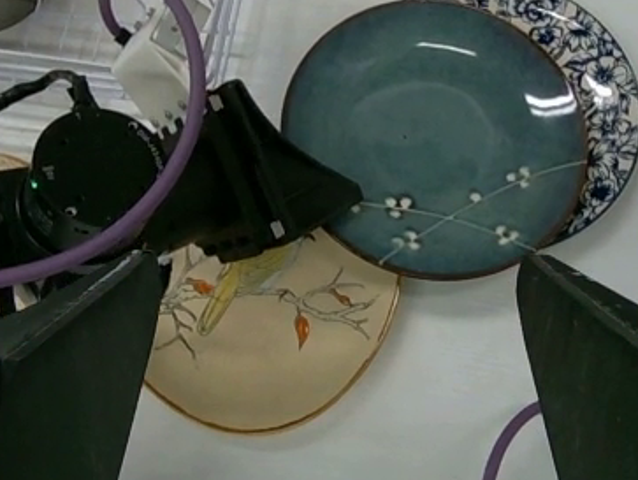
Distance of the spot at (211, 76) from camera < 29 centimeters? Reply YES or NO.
NO

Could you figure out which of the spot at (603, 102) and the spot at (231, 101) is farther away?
the spot at (603, 102)

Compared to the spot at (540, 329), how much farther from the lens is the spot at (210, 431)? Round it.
around 35 centimeters

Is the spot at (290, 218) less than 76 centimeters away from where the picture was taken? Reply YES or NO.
YES

